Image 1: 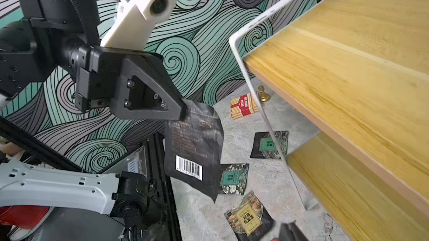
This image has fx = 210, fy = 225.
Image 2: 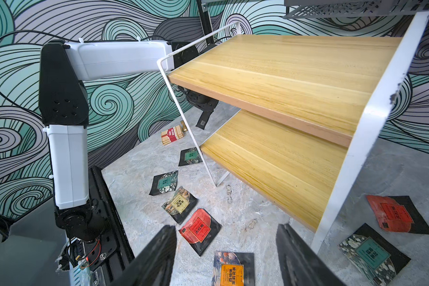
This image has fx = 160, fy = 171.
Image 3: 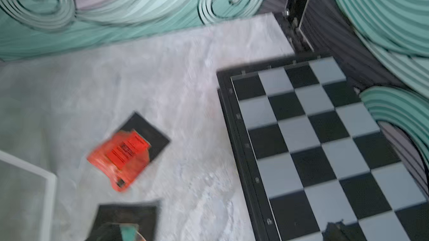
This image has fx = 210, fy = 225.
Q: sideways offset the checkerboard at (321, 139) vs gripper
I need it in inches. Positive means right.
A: 5.0
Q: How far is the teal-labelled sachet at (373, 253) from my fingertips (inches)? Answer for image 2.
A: 15.8
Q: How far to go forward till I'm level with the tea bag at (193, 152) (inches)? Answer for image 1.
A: 4.7
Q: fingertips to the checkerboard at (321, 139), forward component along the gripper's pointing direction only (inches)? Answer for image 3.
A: 6.5
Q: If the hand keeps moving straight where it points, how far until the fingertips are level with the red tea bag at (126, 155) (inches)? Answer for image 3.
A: 6.7
